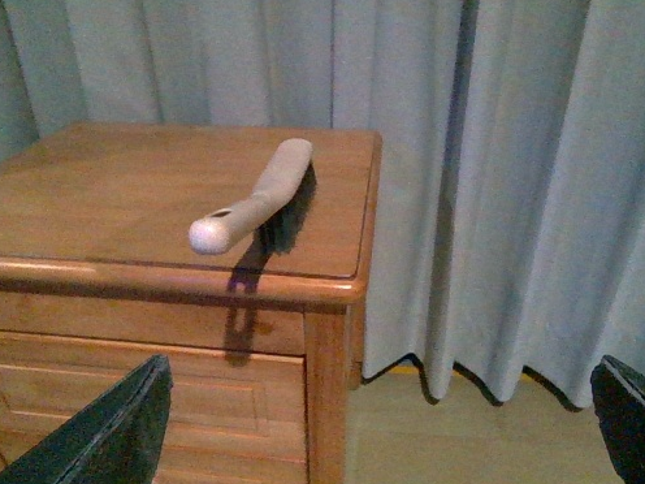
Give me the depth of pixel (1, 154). ~81.6 cm
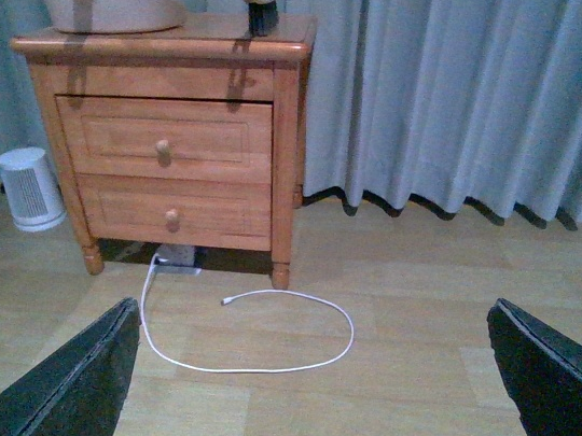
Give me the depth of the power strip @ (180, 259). ~96.1 cm
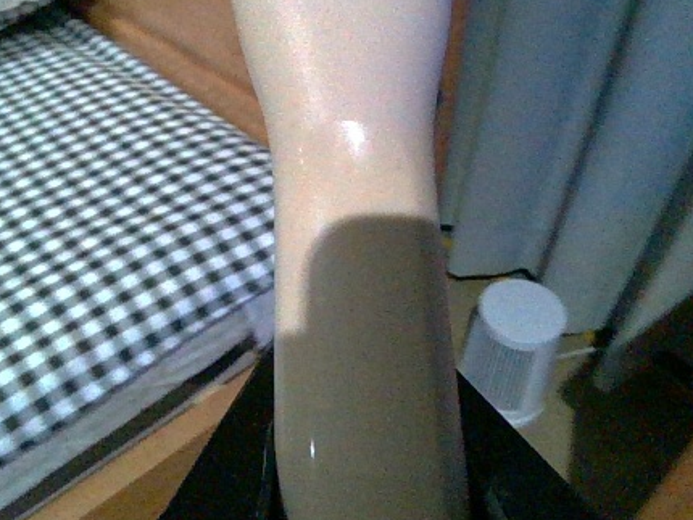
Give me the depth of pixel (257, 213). ~56.0 cm
